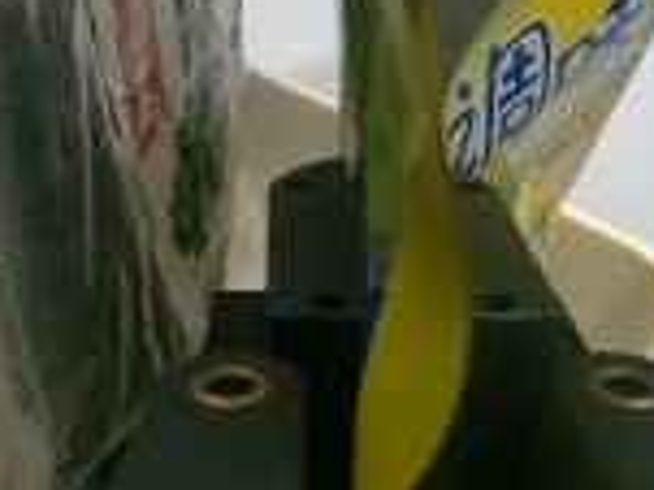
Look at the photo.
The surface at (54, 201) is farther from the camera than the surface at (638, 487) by 5.3 centimetres.
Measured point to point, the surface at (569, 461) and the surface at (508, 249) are 2.8 centimetres apart.
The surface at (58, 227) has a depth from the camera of 12.0 centimetres.
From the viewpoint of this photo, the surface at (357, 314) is 8.7 centimetres away.
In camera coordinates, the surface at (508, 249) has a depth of 9.5 centimetres.
